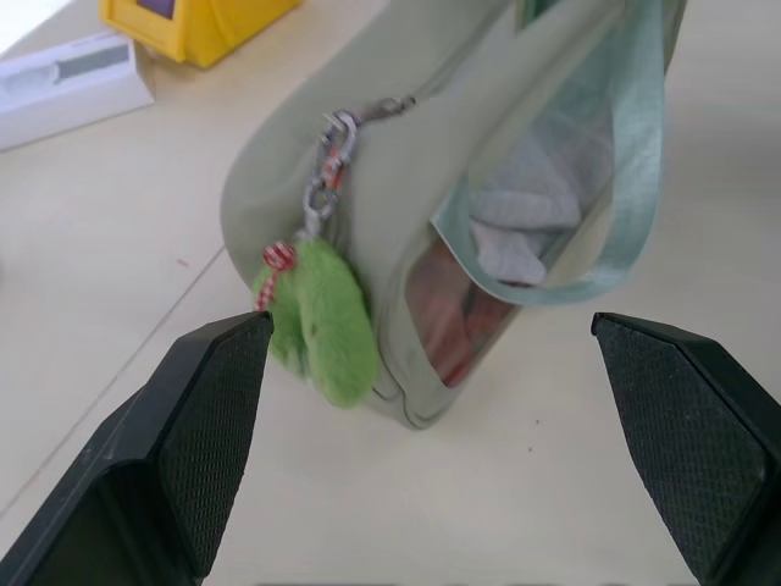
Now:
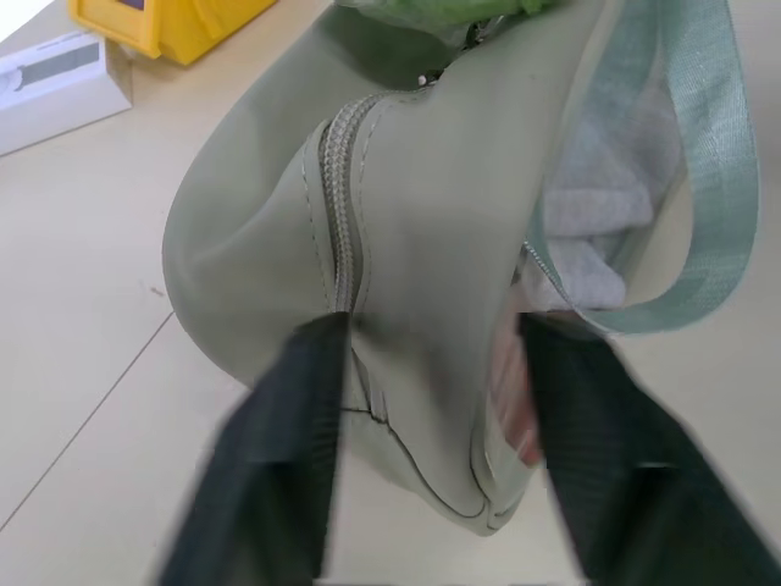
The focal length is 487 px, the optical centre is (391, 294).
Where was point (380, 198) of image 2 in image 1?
[365, 202]
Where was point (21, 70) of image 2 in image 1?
[58, 64]
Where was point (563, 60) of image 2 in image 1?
[477, 126]
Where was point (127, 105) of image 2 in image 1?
[150, 101]
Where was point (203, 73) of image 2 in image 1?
[219, 76]
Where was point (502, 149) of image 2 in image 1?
[436, 178]
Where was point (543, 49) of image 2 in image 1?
[466, 118]
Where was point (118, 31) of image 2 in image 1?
[147, 35]
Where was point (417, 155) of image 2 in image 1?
[388, 178]
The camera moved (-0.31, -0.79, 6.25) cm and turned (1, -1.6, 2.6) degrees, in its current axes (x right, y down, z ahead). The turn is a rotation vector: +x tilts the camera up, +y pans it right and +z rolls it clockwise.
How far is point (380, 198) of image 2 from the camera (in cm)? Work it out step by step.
Same point in image 1: (365, 202)
Lens distortion: small
Corrected for the turn = (365, 202) rotated by (-1, 1.6, -2.6) degrees = (375, 212)
Parallax in y = 212 - 198 = 14 px
Pixels from centre = 212 - 294 = -82 px
Depth = (focal length * move down - pixels from centre * move ahead) / parallax = (487 * (-0.79) - (-82) * 6.25) / 14 = (-384.73 - (-512.5)) / 14 = 127.77 / 14 = 9.1 cm
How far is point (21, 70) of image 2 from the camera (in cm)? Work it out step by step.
Same point in image 1: (58, 64)
Lens distortion: small
Corrected for the turn = (58, 64) rotated by (-1, 1.6, -2.6) degrees = (70, 93)
Parallax in x = 70 - 21 = 49 px
Pixels from centre = 70 - 391 = -321 px
Depth = (focal length * move right - pixels from centre * move ahead) / parallax = (487 * (-0.31) - (-321) * 6.25) / 49 = (-150.97 - (-2006.25)) / 49 = 1855.28 / 49 = 37.9 cm
